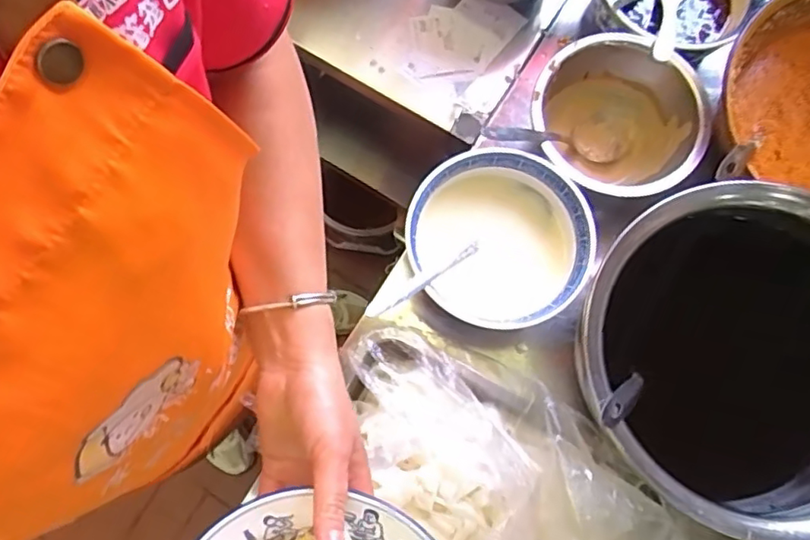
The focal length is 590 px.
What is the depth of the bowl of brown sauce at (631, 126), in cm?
64.1
